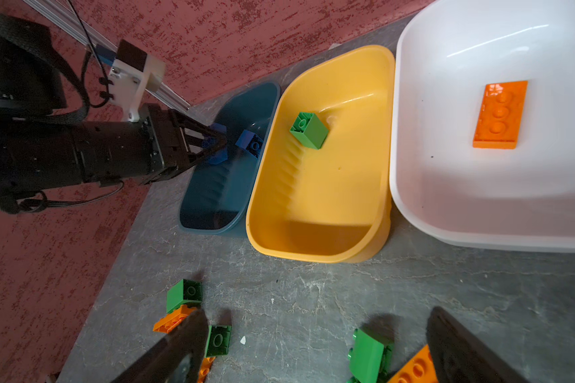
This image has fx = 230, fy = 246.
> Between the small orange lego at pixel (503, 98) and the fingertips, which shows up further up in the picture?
In the picture, the small orange lego at pixel (503, 98) appears further up.
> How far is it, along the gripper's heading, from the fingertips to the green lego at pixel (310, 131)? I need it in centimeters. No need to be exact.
Still 25 centimeters.
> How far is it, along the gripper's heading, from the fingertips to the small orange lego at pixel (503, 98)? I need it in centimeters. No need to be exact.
Still 17 centimeters.
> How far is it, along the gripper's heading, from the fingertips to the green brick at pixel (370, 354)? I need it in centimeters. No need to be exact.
Still 5 centimeters.
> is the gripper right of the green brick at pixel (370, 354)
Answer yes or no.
No.
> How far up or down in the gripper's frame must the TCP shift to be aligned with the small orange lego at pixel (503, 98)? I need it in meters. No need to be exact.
You'd move 0.07 meters up.
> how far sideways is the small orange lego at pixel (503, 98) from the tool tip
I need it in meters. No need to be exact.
That's 0.18 meters right.
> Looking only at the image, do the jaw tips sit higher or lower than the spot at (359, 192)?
In the image, the jaw tips appear lower than the spot at (359, 192).
